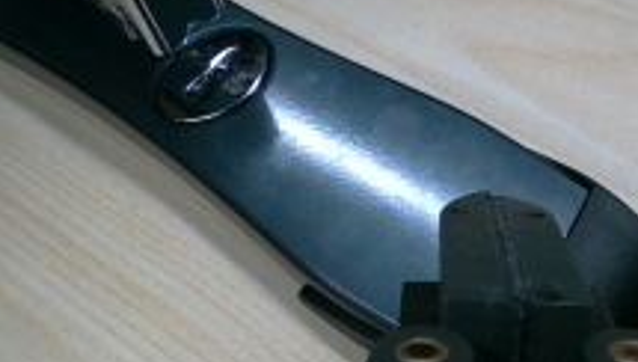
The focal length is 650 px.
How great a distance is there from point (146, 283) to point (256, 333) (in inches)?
1.08

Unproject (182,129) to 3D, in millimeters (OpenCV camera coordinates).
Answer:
(-28, -11, 145)

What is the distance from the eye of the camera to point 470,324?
72 millimetres

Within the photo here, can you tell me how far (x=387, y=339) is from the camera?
71 millimetres

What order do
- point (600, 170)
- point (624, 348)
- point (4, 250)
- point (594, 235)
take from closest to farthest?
1. point (624, 348)
2. point (594, 235)
3. point (600, 170)
4. point (4, 250)

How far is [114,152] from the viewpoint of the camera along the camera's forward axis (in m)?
0.16

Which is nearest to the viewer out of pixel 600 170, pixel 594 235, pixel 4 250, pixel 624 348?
pixel 624 348

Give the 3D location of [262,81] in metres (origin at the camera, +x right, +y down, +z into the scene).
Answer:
(-0.011, -0.021, 0.146)

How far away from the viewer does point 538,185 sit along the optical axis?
119mm

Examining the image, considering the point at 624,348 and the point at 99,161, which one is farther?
the point at 99,161

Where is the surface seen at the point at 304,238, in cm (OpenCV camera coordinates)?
(-0.2, 1.1, 12.5)

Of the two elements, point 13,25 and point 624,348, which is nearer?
point 624,348

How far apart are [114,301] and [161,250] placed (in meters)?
0.01

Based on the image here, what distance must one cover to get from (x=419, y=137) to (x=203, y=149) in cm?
4.5

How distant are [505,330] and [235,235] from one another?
83 mm

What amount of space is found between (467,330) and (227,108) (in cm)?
8.7

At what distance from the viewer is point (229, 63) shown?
14.9 cm

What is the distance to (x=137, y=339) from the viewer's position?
0.446 feet

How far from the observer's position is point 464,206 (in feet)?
0.32

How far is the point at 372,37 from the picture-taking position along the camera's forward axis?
0.551 ft

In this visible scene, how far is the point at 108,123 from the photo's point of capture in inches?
6.67

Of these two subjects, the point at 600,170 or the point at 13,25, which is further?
the point at 13,25

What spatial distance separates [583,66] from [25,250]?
134 mm
